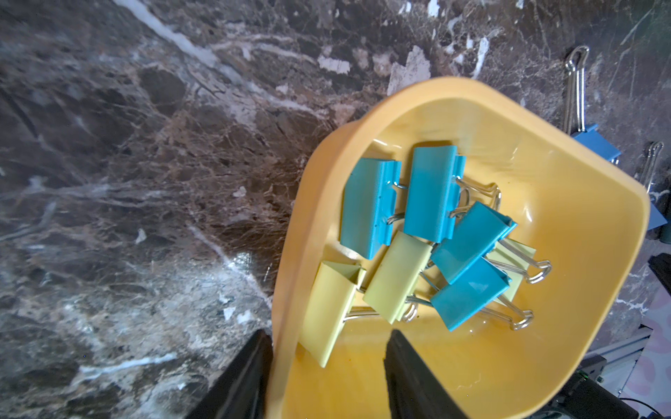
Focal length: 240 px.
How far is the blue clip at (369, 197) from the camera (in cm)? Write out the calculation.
Physical span: about 5.0 cm
Edge pixels: (362, 256), (375, 158)
Span in the image = sqrt((375 - 362)^2 + (256 - 158)^2) = 99 px
Depth = focal length * physical span / span in the image = 240 * 5.0 / 99 = 12.1 cm
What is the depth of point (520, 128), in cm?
8.7
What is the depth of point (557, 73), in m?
0.18
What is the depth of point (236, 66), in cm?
10.7
